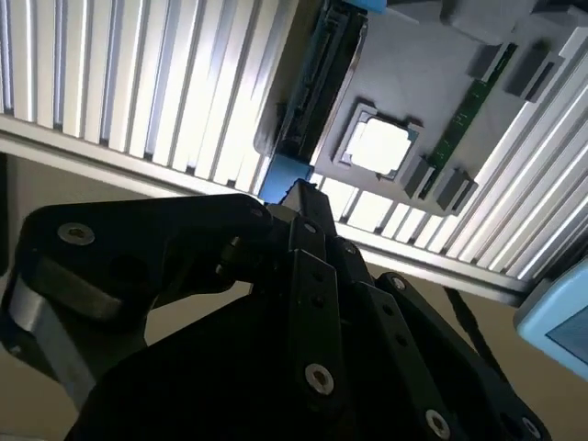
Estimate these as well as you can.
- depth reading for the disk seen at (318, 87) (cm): 15.7
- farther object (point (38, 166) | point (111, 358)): point (38, 166)
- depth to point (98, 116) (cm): 31.9
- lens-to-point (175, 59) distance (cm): 29.5
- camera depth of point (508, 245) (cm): 38.5
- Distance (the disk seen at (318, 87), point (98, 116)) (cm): 24.6
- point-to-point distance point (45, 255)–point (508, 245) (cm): 42.3
